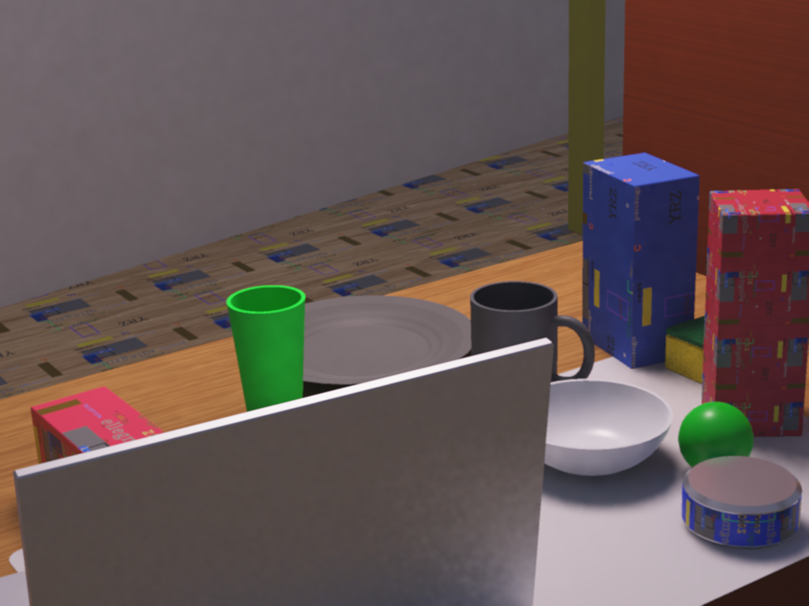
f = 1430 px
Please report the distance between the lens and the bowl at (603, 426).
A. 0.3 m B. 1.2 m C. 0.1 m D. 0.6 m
B
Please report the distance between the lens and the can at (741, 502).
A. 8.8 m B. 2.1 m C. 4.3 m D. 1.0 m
D
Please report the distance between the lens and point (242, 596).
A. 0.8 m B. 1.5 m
A
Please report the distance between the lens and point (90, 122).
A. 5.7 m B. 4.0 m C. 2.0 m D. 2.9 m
B
